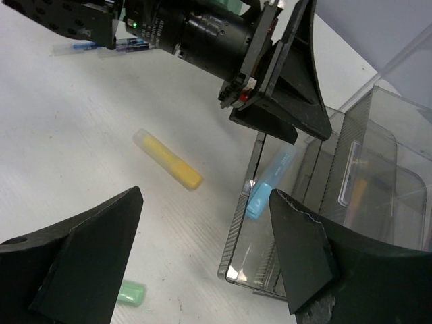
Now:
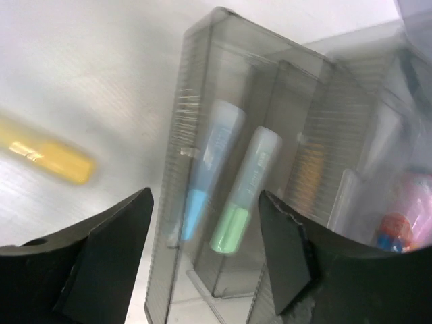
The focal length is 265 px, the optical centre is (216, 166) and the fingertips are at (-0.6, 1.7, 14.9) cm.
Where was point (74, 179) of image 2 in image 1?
[190, 184]
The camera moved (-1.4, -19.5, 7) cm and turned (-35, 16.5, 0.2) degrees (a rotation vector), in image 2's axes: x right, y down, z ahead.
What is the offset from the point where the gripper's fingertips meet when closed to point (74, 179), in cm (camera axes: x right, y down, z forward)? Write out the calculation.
In image 1: (190, 184)
Lens distortion: small
Without the rotation = (190, 184) rotated by (35, -16.5, -0.2) degrees = (93, -1)
Shift in y = -1 - 179 = -180 px
Pixels from centre = -1 - 166 = -167 px
Depth = (focal length × move down - pixels from centre × move ahead) / shift = (265 × (-19.5) - (-167) × 7) / (-180) = (-5167.5 - (-1169)) / (-180) = -3998.5 / (-180) = 22.2 cm
Right of the camera = (x - centre x) × depth / focal length = (74 - 216) × 22.2 / 265 = -11.9 cm
Down from the camera = (y - centre y) × depth / focal length = (179 - 166) × 22.2 / 265 = 1.1 cm
Offset = (right, down, depth) - fingertips = (-11.9, 1.1, 22.2) - (-0.6, 1.7, 14.9) = (-11.3, -0.6, 7.3) cm
Would the fingertips close on that exact spot? no
